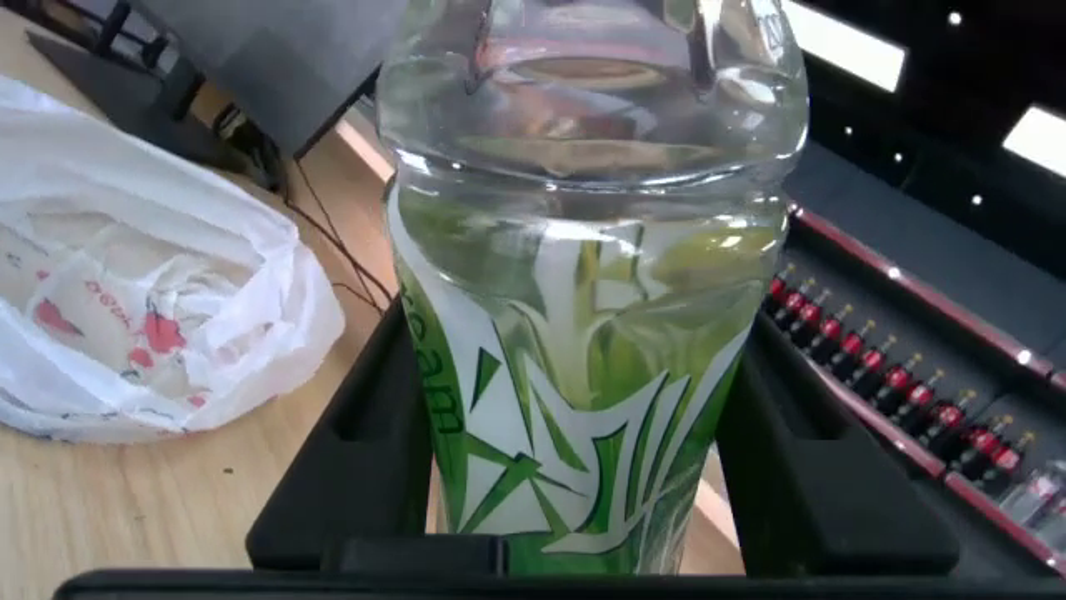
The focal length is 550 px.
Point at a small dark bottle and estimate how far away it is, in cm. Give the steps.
Location: (841, 364)
Edges: (834, 373), (873, 321)
Span in pixels = sqrt((873 - 834)**2 + (373 - 321)**2) = 65 px
Physical span ~ 19.1 cm
Distance = focal length * physical span / span in pixels = 550 * 19.1 / 65 = 161.6 cm
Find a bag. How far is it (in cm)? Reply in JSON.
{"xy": [172, 317], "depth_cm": 43.8}
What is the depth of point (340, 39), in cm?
70.4
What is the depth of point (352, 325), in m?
0.628
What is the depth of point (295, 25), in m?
0.720
